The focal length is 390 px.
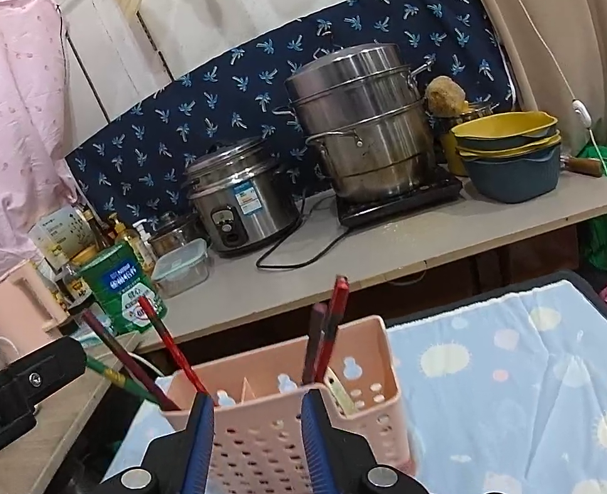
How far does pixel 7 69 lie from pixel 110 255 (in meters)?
0.83

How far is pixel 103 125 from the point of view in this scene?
123.2 centimetres

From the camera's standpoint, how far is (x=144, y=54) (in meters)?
1.14

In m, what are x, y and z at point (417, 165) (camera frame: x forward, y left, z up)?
(0.805, -0.246, 0.180)

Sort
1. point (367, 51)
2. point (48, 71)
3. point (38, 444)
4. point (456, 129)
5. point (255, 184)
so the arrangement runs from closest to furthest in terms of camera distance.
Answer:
point (38, 444), point (367, 51), point (456, 129), point (255, 184), point (48, 71)

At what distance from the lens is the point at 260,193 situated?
92.9 centimetres

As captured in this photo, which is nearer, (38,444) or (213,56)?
(38,444)

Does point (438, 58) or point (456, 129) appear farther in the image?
point (438, 58)

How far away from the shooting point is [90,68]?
45.45 inches

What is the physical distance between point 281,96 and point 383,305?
26.64 inches

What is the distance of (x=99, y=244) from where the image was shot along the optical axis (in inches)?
43.59

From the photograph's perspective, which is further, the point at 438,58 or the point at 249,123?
the point at 249,123

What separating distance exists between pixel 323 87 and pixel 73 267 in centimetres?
81.2

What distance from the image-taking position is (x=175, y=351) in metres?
0.31

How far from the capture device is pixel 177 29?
1.11 metres

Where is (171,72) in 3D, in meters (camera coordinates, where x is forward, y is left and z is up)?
(1.169, 0.420, 0.605)

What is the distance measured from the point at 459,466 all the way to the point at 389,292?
482mm

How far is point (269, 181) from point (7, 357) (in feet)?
2.37

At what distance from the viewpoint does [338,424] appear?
0.26 metres

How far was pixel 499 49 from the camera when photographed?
0.89 m

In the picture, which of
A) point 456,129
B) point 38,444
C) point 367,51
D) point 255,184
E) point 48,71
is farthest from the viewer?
point 48,71

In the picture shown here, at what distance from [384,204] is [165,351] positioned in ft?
1.78

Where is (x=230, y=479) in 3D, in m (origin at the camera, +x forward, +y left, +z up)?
(0.292, 0.061, -0.201)
